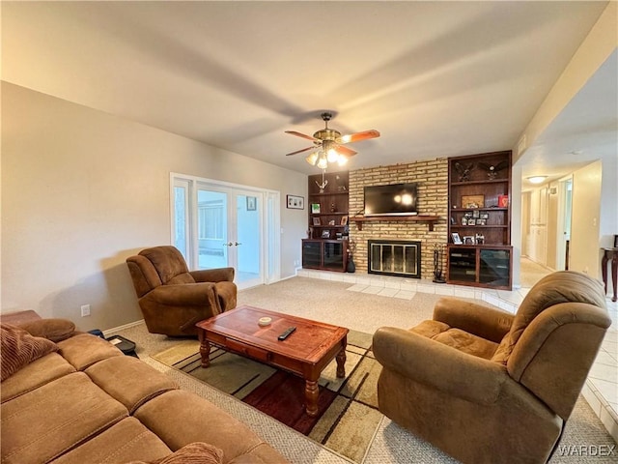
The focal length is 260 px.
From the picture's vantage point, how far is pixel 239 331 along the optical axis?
203cm

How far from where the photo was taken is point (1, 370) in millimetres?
1270

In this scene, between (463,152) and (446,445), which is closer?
(446,445)

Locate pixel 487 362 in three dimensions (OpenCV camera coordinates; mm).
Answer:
(834, 608, 1216)

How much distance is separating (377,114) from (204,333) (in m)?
2.78

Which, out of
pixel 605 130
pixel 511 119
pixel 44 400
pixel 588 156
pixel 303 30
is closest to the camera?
pixel 44 400

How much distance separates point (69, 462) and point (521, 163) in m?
5.58

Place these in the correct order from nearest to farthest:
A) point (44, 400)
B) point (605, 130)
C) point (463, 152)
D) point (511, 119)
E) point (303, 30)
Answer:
point (44, 400)
point (303, 30)
point (605, 130)
point (511, 119)
point (463, 152)

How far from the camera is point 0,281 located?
7.42 ft

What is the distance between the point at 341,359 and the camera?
2.03 meters

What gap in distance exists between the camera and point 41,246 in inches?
97.5

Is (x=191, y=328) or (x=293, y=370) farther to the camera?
(x=191, y=328)

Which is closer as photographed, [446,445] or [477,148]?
[446,445]

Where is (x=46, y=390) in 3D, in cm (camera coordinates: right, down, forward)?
(-121, 73, 120)

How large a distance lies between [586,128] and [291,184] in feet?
15.1

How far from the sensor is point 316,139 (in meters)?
2.83

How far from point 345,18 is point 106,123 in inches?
111

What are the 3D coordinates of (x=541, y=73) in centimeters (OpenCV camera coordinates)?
(187, -127, 210)

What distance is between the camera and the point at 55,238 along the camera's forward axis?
101 inches

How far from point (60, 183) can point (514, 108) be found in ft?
15.5

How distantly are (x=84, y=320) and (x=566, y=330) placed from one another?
3877 mm

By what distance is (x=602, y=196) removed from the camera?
12.4 ft

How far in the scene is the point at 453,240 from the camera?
16.1ft
